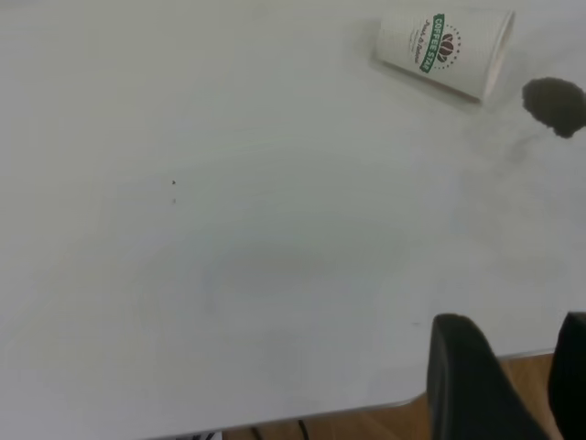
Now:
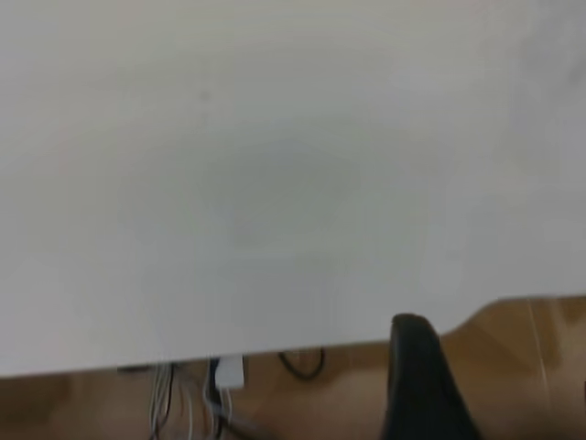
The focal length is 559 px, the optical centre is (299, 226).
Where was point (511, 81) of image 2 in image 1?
[459, 158]
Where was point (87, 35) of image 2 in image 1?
[65, 129]
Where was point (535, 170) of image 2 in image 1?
[488, 238]
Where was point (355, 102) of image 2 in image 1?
[317, 181]
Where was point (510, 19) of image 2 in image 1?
[454, 105]
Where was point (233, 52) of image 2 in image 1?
[203, 141]
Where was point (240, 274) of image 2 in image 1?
[209, 349]
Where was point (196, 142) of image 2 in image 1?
[167, 223]
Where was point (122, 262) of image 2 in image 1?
[91, 342]
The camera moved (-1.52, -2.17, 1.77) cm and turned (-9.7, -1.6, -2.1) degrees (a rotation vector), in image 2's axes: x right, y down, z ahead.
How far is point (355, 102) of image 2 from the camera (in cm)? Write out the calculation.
In image 1: (317, 181)
Lens distortion: small
Without the rotation = (317, 181) rotated by (9.7, 1.6, 2.1) degrees = (337, 84)
Shift in x = 337 - 355 = -18 px
Pixels from centre = 337 - 299 = 38 px
Depth = (focal length * move right - pixels from centre * move ahead) / shift = (559 * (-1.52) - 38 * 1.77) / (-18) = (-849.68 - 67.26) / (-18) = -916.94 / (-18) = 50.9 cm
